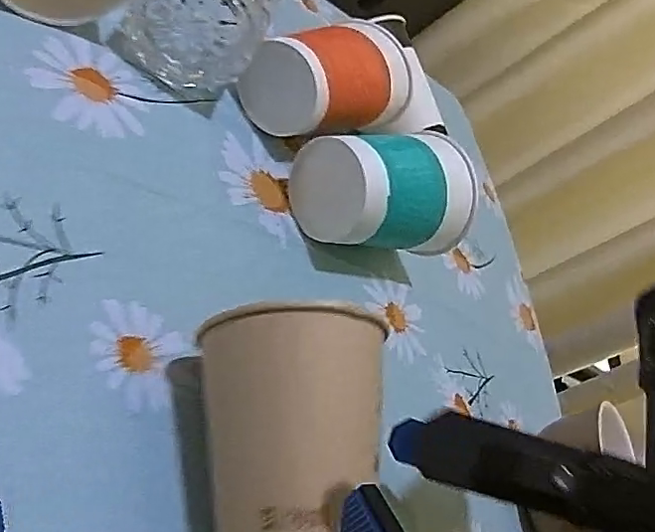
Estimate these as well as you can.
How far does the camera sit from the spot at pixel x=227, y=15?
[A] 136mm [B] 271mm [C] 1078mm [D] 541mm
B
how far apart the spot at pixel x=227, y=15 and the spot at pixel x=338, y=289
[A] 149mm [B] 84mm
A
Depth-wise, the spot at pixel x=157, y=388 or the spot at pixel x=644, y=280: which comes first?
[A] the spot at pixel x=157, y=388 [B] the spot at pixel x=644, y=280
A
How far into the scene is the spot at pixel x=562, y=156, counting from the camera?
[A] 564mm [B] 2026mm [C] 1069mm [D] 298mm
C
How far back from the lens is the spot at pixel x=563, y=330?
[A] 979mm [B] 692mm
A
